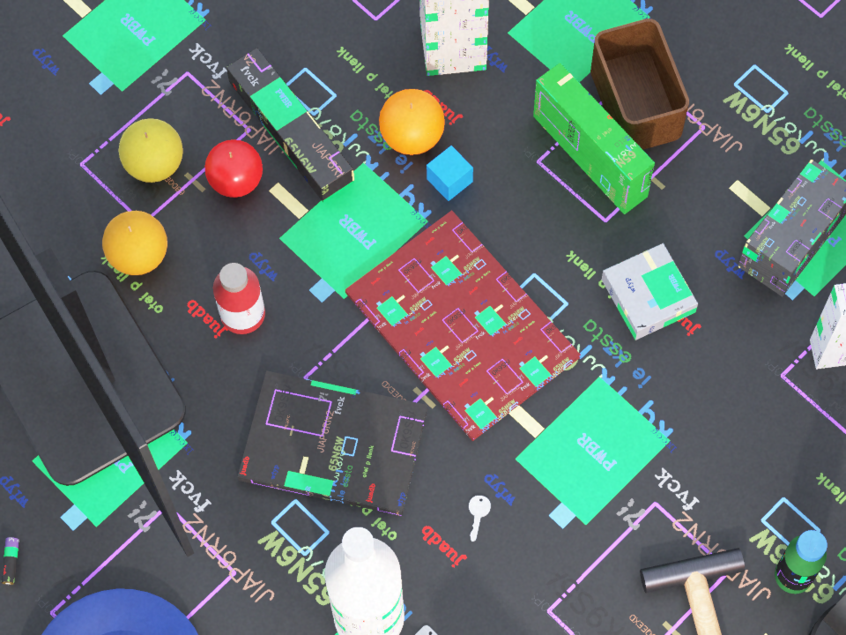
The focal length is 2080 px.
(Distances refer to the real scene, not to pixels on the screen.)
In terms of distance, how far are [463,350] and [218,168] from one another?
0.35 meters

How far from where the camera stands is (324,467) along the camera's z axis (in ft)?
7.57

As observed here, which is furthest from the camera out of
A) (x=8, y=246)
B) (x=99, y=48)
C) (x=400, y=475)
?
(x=99, y=48)

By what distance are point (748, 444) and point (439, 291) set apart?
0.39m

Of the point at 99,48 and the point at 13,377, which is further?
the point at 99,48

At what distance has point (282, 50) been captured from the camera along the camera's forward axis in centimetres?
251.8

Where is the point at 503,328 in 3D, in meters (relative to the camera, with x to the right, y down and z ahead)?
(0.092, 0.013, 2.370)

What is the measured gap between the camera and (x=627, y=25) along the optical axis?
2440 millimetres

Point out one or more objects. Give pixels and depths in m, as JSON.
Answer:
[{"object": "bin", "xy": [640, 82], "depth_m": 2.492}, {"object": "battery", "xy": [10, 561], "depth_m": 2.272}]

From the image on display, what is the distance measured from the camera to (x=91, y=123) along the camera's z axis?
2.48m

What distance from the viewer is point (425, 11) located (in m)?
2.37

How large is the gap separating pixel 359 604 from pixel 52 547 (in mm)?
414

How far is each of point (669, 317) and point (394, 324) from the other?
31.2 centimetres

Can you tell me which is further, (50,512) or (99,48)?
(99,48)

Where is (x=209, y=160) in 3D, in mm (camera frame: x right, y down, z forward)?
(-247, -181, 2407)

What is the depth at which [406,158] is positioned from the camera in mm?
2462

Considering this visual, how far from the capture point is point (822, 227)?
7.689 ft

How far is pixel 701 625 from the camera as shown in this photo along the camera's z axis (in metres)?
2.23
